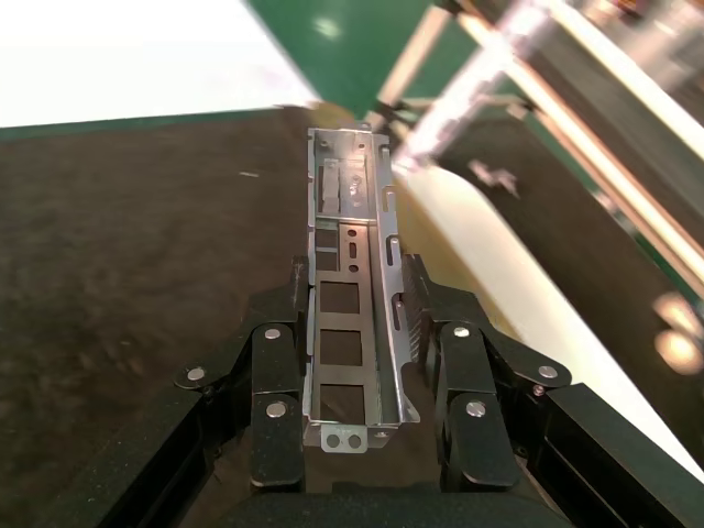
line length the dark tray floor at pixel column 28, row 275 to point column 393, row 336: 185 mm.
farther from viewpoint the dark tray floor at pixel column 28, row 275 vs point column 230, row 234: Point column 230, row 234.
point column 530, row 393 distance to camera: 106 mm.
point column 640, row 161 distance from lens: 753 mm.
